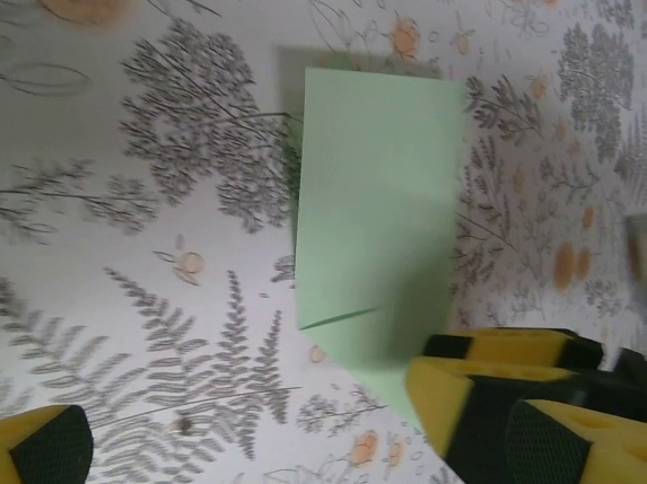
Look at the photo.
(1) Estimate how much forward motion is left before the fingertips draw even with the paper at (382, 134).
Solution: 0.131 m
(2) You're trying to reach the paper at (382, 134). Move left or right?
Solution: right
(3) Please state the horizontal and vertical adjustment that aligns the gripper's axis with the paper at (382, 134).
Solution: right: 0.039 m, up: 0.038 m
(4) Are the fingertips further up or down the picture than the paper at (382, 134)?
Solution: down
